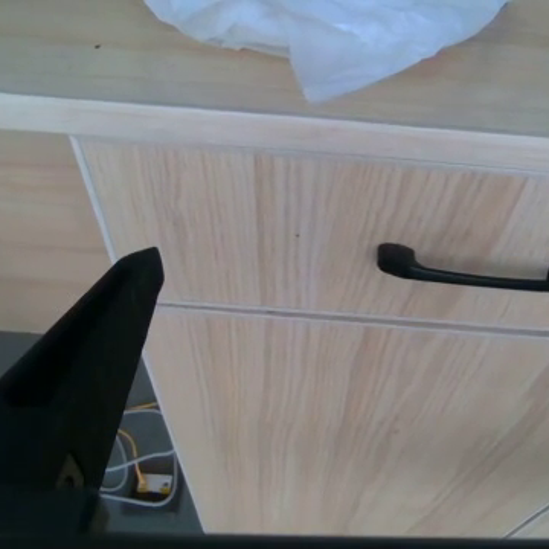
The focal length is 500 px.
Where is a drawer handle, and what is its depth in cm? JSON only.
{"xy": [400, 264], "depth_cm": 29.4}
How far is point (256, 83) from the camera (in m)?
0.250
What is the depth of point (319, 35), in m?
0.197
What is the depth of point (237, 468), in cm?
55.5
